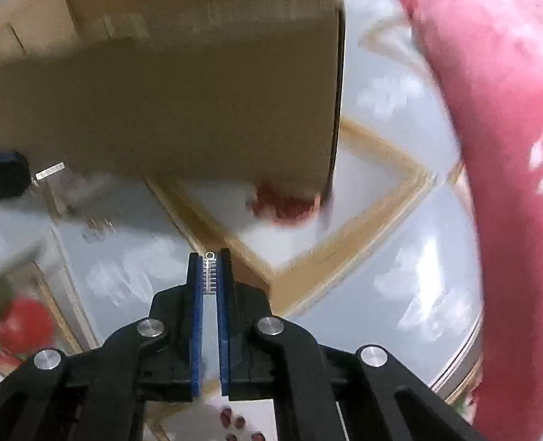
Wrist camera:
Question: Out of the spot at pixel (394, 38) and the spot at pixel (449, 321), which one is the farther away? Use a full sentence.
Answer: Of the two, the spot at pixel (394, 38) and the spot at pixel (449, 321), the farther is the spot at pixel (394, 38).

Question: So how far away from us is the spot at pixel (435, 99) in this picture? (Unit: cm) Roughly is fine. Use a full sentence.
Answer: The camera is separated from the spot at pixel (435, 99) by 22 cm.

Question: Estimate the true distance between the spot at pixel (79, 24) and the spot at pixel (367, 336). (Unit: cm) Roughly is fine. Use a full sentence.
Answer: The distance from the spot at pixel (79, 24) to the spot at pixel (367, 336) is 44 cm.

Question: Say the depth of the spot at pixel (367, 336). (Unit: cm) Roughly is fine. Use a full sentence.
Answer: The distance from the camera to the spot at pixel (367, 336) is 15 cm.

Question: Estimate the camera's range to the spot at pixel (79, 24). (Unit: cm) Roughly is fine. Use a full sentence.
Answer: Relative to the camera, the spot at pixel (79, 24) sits at a depth of 31 cm.

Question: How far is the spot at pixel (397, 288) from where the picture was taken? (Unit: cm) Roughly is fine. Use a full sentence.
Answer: The range from the camera to the spot at pixel (397, 288) is 16 cm.

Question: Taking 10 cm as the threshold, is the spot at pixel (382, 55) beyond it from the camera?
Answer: Yes.

